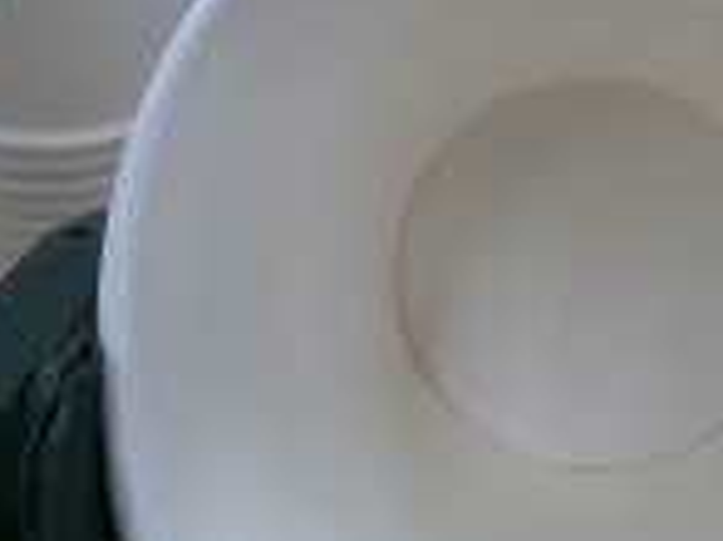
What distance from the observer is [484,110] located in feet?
0.398

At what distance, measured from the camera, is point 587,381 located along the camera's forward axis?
0.129 meters

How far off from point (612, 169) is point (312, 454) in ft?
0.161

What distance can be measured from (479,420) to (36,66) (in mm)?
92

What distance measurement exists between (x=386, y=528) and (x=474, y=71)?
0.153ft

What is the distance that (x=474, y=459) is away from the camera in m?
0.125

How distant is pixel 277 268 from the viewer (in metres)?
0.097

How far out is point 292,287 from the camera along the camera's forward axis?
0.327 feet

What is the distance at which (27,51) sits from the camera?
0.169 meters

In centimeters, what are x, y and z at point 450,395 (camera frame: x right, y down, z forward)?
(1.1, 1.6, 13.4)

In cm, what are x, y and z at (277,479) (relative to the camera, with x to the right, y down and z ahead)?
(-0.7, 1.8, 9.4)

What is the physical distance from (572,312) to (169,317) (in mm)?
60

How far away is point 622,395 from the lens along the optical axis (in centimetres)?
12.8

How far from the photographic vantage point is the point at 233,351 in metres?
0.092

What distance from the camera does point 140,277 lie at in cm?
7.9

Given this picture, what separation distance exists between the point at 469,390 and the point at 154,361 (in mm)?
59

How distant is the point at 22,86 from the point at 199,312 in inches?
4.01

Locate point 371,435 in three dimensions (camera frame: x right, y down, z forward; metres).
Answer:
(0.001, 0.017, 0.112)
